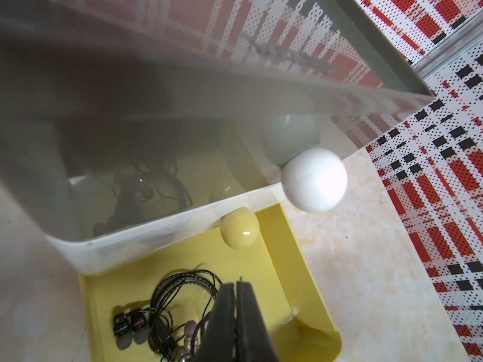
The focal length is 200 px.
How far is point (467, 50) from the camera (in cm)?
45.9
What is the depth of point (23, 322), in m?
0.15
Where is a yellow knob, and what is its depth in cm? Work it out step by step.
Location: (240, 223)
Opposite edges: (222, 238), (258, 220)
Size in the image = √((258 - 222)² + (238 - 220)²) = 40 px
Physical size ≈ 2.7 cm
Distance from the camera = focal length · physical size / size in the image = 200 · 2.7 / 40 = 13.5 cm
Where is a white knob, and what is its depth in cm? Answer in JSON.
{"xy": [314, 175], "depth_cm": 8.2}
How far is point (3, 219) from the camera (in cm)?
17.1
